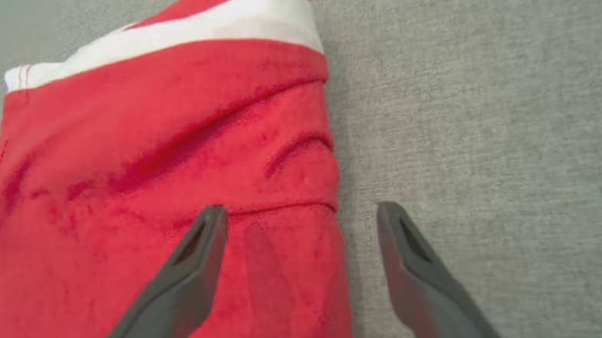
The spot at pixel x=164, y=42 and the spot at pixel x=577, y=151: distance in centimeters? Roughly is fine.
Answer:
about 14 cm
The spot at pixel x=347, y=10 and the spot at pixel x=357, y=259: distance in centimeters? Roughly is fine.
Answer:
about 11 cm
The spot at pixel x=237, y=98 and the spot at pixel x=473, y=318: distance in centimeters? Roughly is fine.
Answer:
about 9 cm
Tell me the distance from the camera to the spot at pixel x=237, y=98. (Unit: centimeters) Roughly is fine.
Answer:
about 13 cm
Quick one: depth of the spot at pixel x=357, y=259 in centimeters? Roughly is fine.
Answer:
about 13 cm
